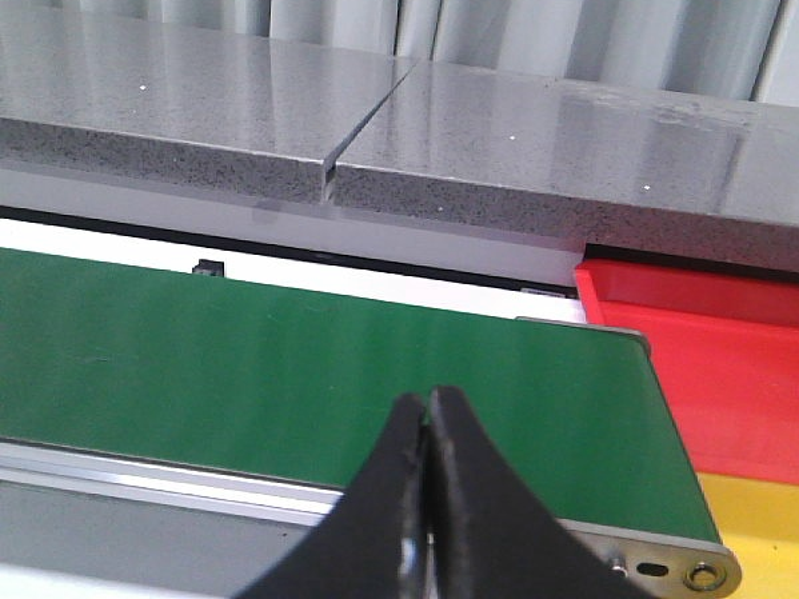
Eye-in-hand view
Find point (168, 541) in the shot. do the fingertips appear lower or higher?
Higher.

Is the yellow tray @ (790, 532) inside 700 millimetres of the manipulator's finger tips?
Yep.

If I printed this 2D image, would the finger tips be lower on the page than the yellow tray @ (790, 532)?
Nope.

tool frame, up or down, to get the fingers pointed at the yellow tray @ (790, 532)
Down.

